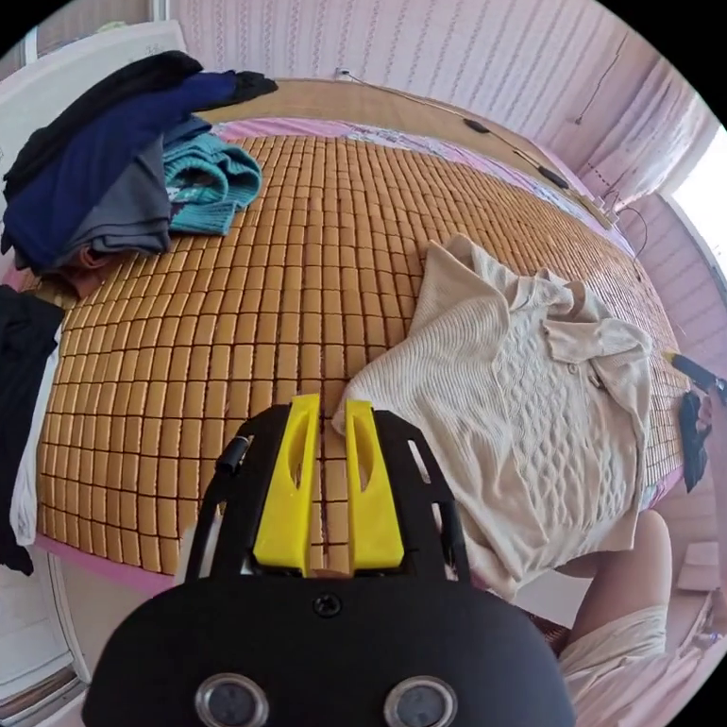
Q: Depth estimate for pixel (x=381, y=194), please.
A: 49.4cm
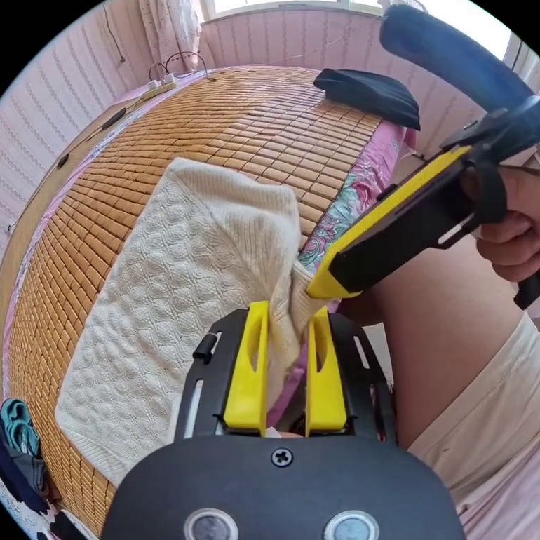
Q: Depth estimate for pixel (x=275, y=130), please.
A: 41.8cm
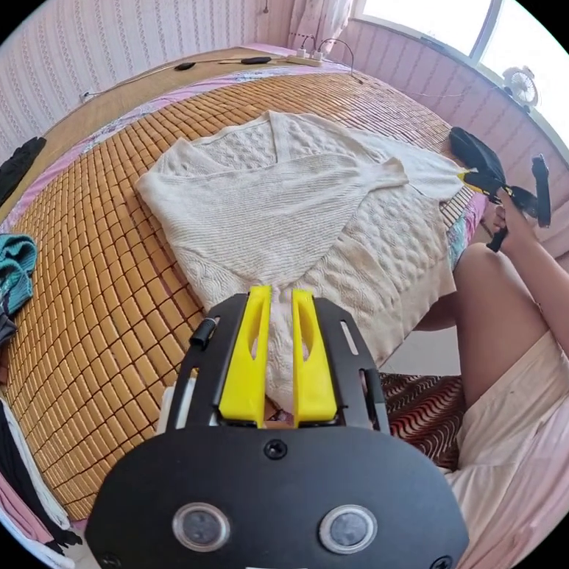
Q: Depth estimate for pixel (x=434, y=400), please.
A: 36.3cm
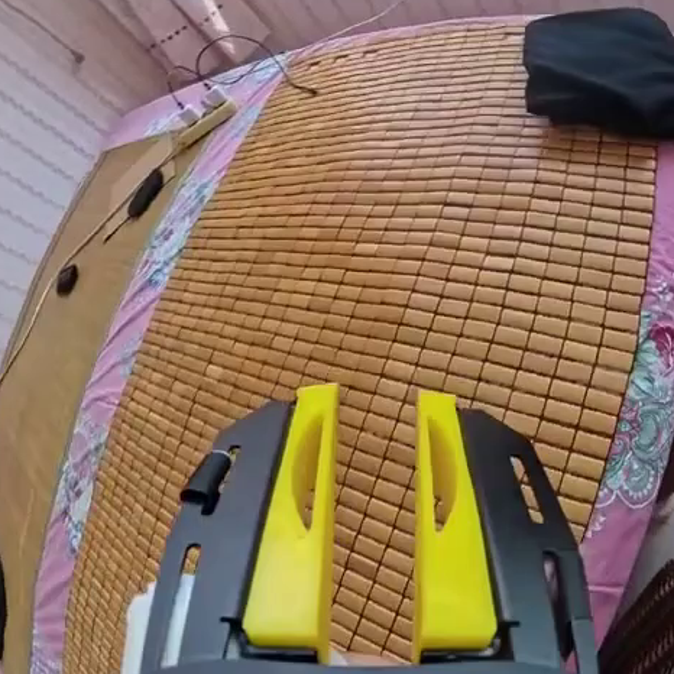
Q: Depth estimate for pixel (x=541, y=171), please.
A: 58.5cm
